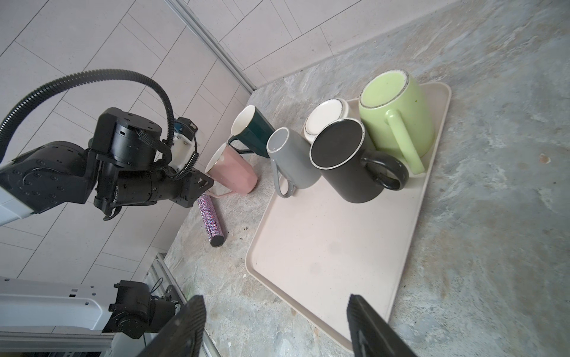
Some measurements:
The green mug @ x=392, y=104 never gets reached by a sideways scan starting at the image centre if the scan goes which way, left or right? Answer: left
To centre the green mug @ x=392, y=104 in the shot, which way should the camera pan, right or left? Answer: right
